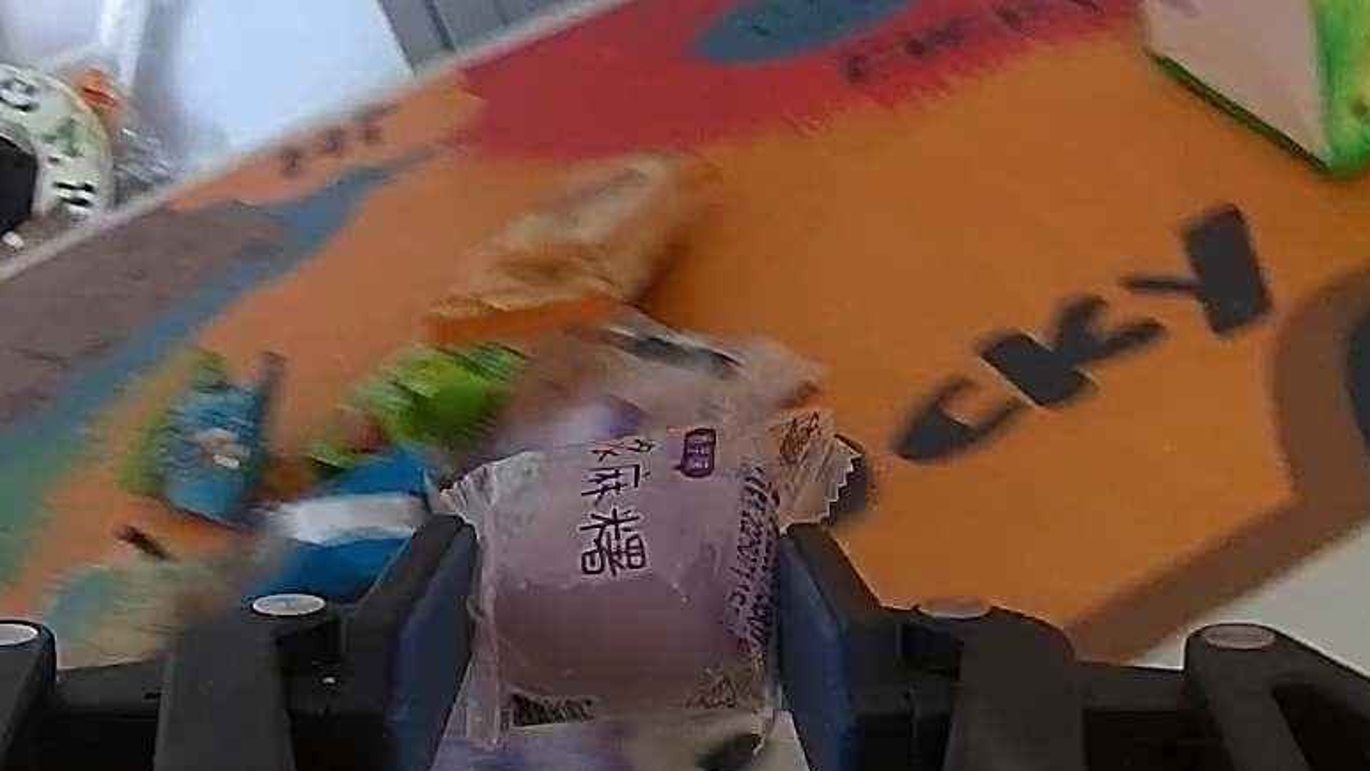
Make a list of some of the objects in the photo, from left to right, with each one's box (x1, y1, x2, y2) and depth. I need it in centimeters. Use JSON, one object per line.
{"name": "green snack packet", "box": [307, 344, 525, 479], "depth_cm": 31.2}
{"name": "orange snack packet", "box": [429, 154, 711, 344], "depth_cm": 32.9}

